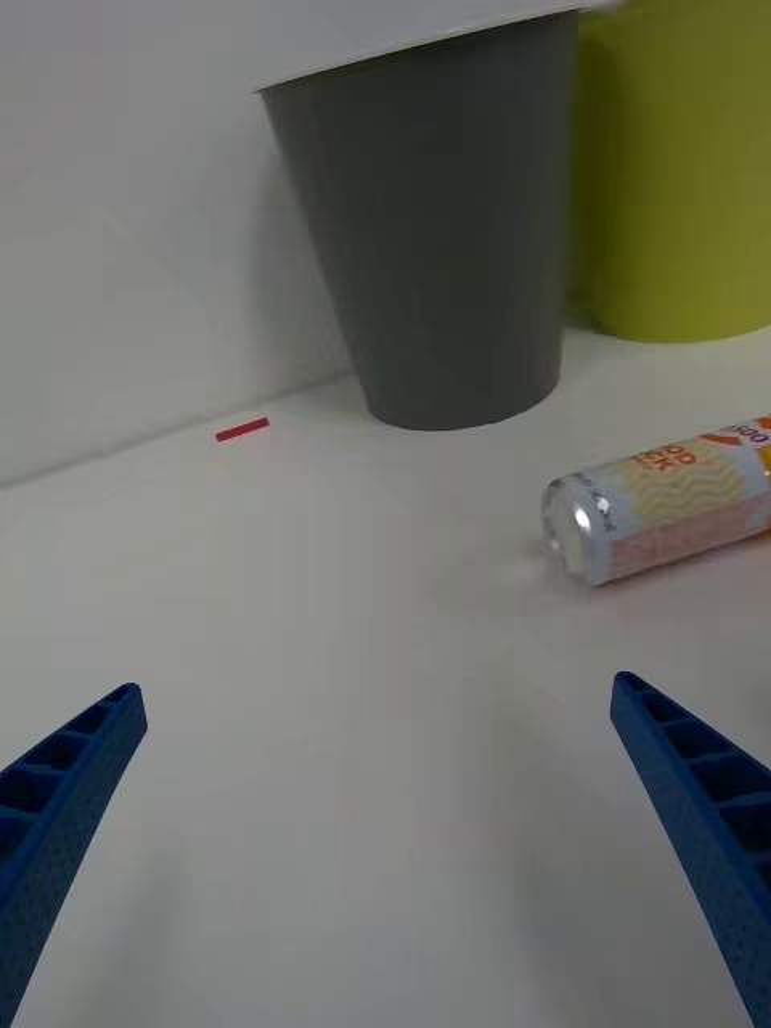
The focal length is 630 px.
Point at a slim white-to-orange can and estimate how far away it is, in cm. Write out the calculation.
Location: (665, 508)
Endpoints: (650, 452), (682, 558)
Apparent size = √((682 - 650)² + (558 - 452)²) = 111 px
True size ≈ 5.0 cm
Distance = focal length × true size / apparent size = 630 × 5.0 / 111 = 28.4 cm
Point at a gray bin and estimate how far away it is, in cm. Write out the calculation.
Location: (442, 241)
Endpoints: (417, 45), (517, 414)
Apparent size = √((517 - 417)² + (414 - 45)²) = 382 px
True size ≈ 23.1 cm
Distance = focal length × true size / apparent size = 630 × 23.1 / 382 = 38.1 cm
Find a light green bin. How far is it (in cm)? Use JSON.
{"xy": [675, 177], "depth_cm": 42.7}
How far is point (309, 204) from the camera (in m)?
0.399
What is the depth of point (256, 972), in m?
0.193
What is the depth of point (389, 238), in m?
0.379
